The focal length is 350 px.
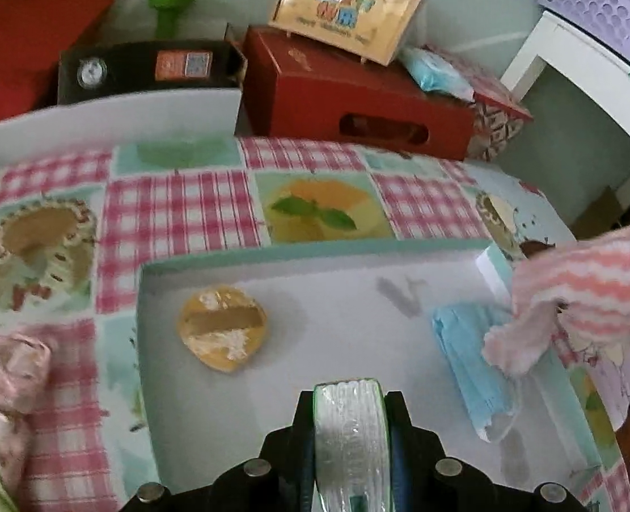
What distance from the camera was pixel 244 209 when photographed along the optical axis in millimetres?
271

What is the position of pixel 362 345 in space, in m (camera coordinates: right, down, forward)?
(0.031, 0.058, 0.220)

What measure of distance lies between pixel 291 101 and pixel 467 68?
423 millimetres

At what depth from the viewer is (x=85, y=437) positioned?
141 millimetres

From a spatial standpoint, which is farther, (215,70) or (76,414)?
(215,70)

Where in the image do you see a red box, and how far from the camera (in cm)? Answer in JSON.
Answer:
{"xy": [349, 92], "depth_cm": 40.9}

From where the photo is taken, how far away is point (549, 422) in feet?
0.71

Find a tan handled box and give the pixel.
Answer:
(345, 8)

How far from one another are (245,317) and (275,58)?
1.168ft

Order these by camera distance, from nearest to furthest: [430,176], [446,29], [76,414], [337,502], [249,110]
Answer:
[337,502], [76,414], [430,176], [249,110], [446,29]

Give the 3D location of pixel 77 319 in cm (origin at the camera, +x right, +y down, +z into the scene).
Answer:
(-15.2, 3.3, 18.1)

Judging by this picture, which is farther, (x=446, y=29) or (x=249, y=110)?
(x=446, y=29)

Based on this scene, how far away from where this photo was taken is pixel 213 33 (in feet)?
1.64

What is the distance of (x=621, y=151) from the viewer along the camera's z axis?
39.21 inches

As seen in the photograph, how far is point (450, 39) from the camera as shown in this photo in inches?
24.02

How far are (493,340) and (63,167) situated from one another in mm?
369

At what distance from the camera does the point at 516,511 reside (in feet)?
0.17

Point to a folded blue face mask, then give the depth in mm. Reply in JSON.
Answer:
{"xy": [473, 370], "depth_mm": 204}

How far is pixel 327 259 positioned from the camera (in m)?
0.24

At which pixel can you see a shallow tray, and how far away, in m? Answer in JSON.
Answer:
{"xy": [147, 377], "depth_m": 0.156}
